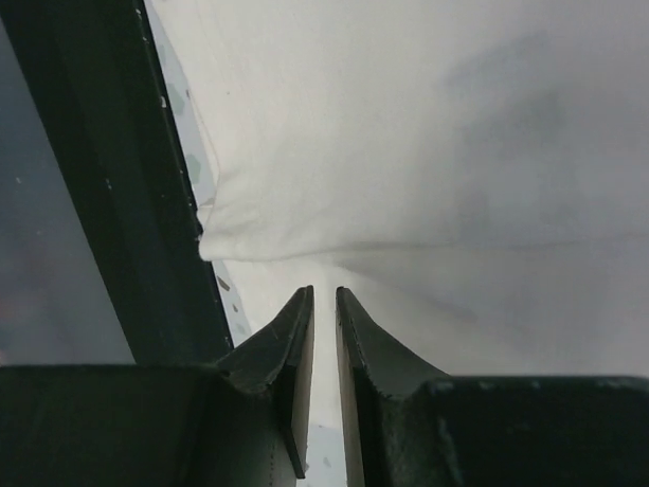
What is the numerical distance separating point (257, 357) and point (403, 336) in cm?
9.8

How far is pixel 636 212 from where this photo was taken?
0.108 metres

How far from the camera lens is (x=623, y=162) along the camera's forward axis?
0.105 metres

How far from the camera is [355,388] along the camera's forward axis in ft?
0.229

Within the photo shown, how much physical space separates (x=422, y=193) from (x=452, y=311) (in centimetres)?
4.6

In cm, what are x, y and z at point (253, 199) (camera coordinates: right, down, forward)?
(-3.1, -1.9, 18.3)

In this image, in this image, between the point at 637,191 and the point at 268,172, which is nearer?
the point at 637,191

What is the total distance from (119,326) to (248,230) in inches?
7.09

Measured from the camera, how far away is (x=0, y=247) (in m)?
0.377

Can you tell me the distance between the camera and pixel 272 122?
16.1 centimetres

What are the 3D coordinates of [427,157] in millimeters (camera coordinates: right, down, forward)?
(33, -28, 133)

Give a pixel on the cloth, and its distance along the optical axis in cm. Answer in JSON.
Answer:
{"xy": [425, 114], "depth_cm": 12.8}

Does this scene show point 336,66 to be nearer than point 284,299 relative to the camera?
Yes

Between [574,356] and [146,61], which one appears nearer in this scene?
[574,356]

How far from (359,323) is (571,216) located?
6.8 cm

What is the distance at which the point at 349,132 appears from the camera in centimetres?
14.5

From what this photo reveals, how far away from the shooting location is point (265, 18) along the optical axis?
0.145 m

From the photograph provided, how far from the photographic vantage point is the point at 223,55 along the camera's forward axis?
0.528 feet
